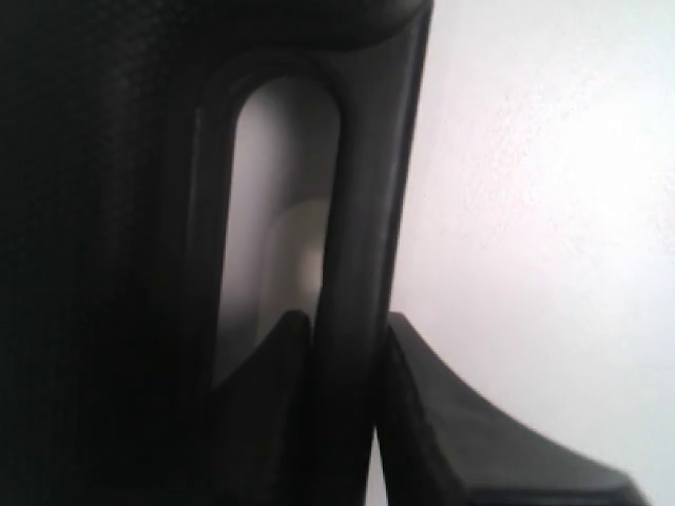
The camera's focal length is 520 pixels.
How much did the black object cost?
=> I can't tell its price from the photo.
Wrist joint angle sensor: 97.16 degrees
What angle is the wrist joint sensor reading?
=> The wrist joint sensor reads 97.16 degrees.
Can you tell how far the handle at (x=358, y=211) is from the camera? (in cm)
=> 9.4
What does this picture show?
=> A close-up of dark gripper fingers at the bar of a black object with a long rounded opening, against a pale, plain surface.
Measure the spot at (x=516, y=332) to the handle at (x=358, y=211), straight line. (in cm)
=> 6.8
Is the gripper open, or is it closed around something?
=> Closed around a dark bar
distance the spot at (x=128, y=241) and the spot at (x=166, y=186)
(in cm)
=> 1.4
